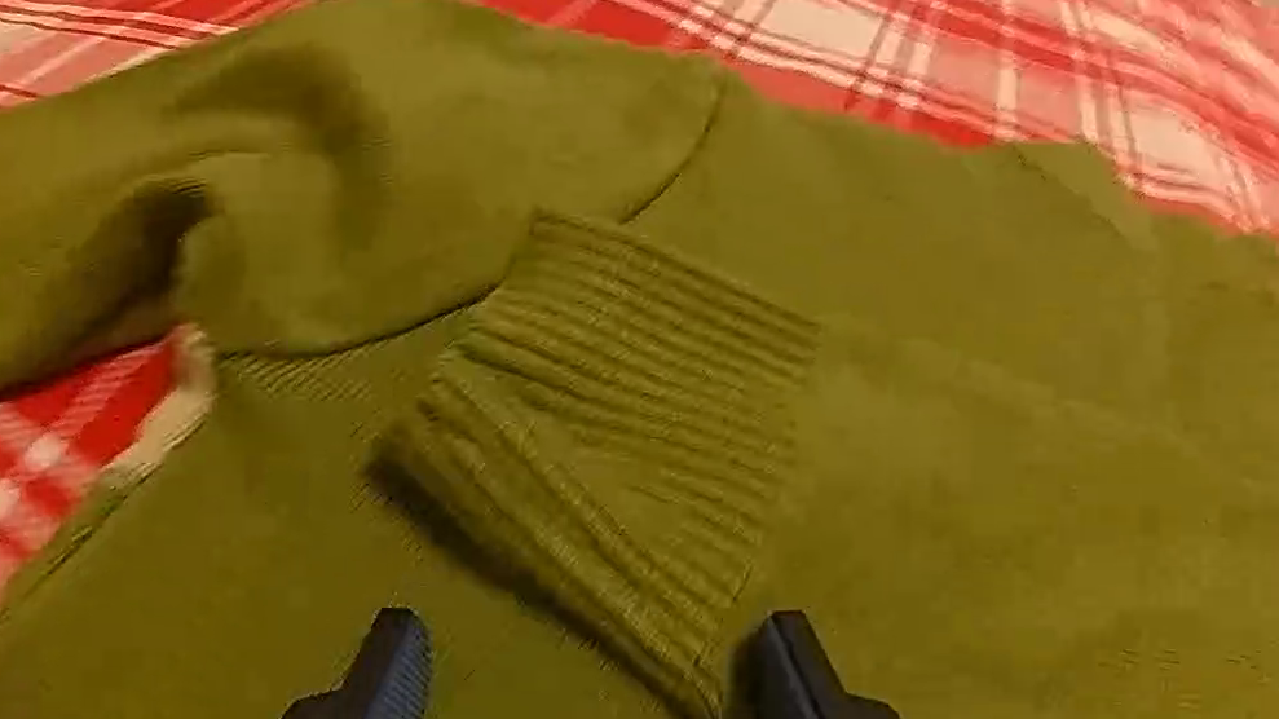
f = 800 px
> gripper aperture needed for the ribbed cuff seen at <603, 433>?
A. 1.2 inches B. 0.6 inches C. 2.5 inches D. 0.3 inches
C. 2.5 inches
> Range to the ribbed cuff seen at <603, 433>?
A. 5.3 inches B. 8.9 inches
A. 5.3 inches
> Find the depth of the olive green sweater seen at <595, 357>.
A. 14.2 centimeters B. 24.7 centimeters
A. 14.2 centimeters
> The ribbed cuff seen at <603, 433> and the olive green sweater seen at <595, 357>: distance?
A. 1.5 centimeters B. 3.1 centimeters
A. 1.5 centimeters
